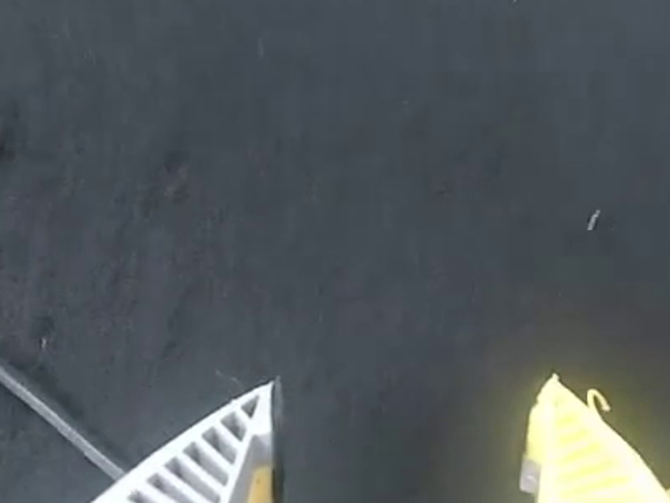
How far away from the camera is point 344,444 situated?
0.189 m

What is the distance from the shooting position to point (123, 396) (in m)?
0.189

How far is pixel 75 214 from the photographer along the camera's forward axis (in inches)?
8.27

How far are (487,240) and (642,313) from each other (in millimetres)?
49

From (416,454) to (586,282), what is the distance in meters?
0.073

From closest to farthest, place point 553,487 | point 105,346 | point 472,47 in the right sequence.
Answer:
point 553,487, point 105,346, point 472,47

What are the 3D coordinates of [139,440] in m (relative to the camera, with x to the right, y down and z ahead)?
(-0.048, 0.046, 0.184)

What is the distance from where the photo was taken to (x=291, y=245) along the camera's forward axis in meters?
0.213

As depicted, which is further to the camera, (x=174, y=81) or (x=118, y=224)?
(x=174, y=81)

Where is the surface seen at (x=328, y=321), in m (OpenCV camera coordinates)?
(-0.002, 0.019, 0.204)

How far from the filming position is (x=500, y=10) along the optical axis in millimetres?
263

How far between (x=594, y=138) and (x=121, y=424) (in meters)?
0.167

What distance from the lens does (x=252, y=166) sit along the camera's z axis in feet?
0.734

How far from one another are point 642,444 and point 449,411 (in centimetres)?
5.2

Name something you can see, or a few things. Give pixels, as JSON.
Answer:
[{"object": "thin dark cord", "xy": [95, 450]}]

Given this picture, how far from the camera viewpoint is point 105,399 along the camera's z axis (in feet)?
0.616

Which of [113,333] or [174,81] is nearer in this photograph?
[113,333]

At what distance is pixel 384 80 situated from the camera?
0.800 ft
